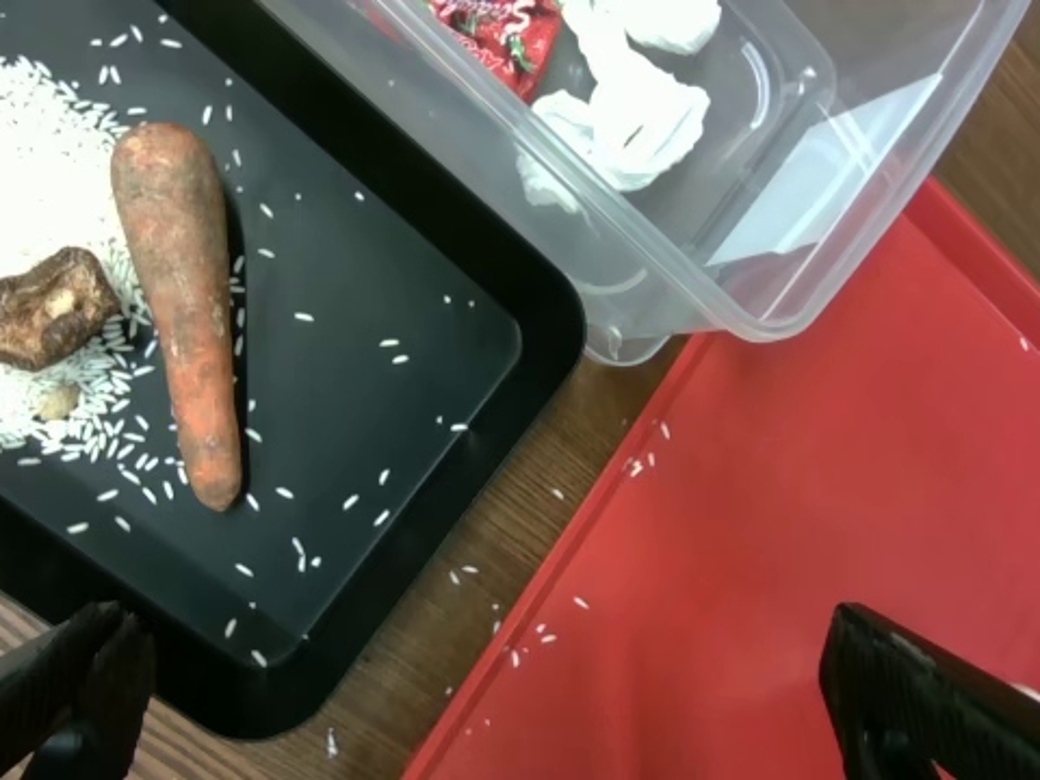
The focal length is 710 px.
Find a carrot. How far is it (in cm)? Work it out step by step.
Location: (165, 180)
Edge pixels: (150, 123), (240, 483)
Size in pixels = √((240 − 150)² + (483 − 123)²) = 371 px
Actual size ≈ 12.0 cm
Depth = focal length × actual size / size in pixels = 710 × 12.0 / 371 = 23.0 cm
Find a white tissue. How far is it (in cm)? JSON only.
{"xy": [631, 131], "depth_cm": 27.7}
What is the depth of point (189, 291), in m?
0.23
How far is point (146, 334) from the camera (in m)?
0.25
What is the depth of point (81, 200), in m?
0.24
